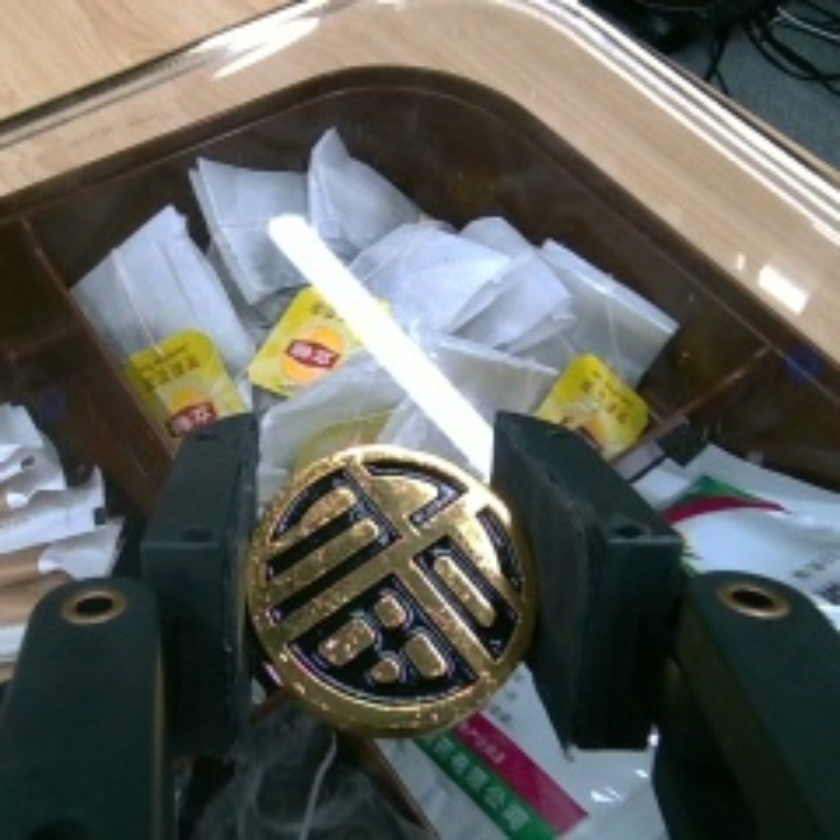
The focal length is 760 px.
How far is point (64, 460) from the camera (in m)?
0.203
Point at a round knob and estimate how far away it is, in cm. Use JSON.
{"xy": [386, 589], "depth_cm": 8.5}
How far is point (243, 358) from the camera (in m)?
0.185
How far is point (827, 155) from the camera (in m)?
1.319
